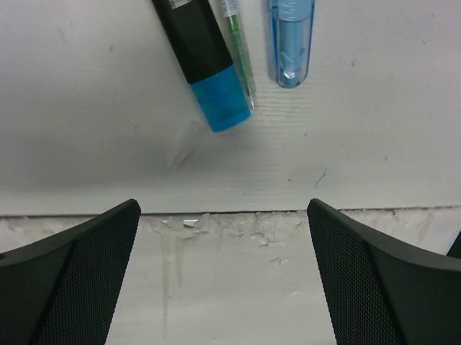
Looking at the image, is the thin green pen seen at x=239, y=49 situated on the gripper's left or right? I'd say right.
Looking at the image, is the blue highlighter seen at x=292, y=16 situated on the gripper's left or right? I'd say right.
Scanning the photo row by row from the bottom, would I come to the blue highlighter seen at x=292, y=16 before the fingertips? No.
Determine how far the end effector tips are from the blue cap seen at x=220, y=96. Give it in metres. Around 0.069 metres, I'd say.
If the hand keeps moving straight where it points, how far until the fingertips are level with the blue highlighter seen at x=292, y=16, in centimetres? Roughly 8.3 centimetres.
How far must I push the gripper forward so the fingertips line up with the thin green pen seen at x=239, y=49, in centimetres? Approximately 7.8 centimetres.
